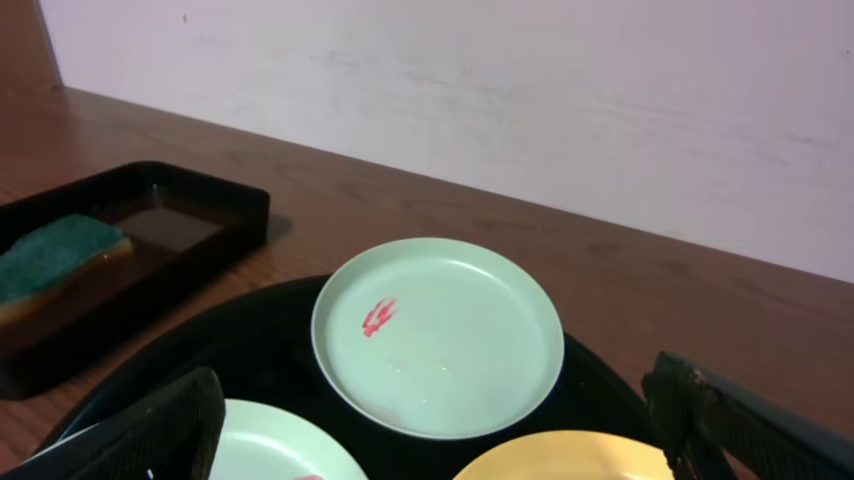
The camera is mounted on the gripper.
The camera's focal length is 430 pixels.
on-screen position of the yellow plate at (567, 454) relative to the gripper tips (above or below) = below
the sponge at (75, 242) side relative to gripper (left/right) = left
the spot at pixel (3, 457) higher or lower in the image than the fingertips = lower
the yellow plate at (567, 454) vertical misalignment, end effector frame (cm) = 14.7 down
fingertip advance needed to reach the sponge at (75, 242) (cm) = 25.3
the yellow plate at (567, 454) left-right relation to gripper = right
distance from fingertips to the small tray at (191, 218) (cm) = 44.7
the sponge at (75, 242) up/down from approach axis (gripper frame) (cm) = 8.1 down
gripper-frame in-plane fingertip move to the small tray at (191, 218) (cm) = 25.1 left, 10.1 down
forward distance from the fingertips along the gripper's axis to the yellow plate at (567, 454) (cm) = 10.5
